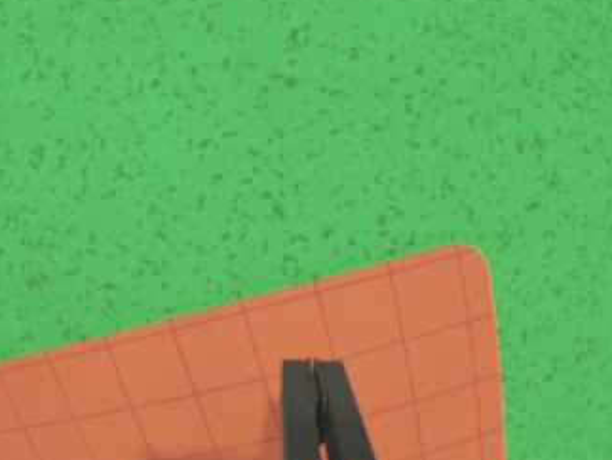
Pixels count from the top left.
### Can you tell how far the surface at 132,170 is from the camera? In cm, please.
about 14.6 centimetres

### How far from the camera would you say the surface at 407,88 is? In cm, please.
about 15.0 centimetres

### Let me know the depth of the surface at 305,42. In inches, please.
about 5.7 inches

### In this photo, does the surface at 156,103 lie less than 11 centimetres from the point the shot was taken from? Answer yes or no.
no

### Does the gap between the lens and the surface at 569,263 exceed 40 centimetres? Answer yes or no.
no

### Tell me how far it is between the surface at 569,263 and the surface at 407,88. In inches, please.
about 3.5 inches

